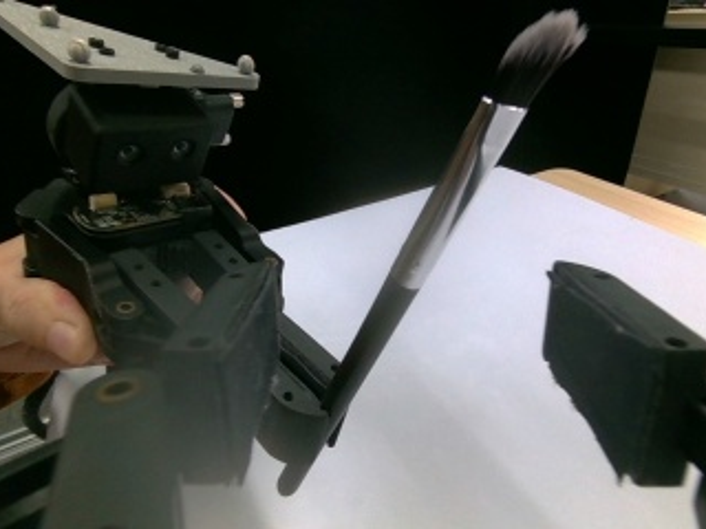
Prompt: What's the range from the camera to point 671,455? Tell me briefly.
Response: The depth is 6.8 centimetres.

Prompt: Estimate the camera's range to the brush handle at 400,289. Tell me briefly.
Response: About 9.9 centimetres.

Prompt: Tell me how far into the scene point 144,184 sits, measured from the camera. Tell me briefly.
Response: 17.7 centimetres from the camera.

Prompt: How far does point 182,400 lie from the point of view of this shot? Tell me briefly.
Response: Its depth is about 6.9 centimetres.

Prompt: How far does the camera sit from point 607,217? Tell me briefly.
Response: That's 44.9 centimetres.

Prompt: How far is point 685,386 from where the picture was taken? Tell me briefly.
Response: Around 6.4 centimetres.

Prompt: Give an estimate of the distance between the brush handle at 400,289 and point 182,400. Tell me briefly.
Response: Approximately 4.8 centimetres.

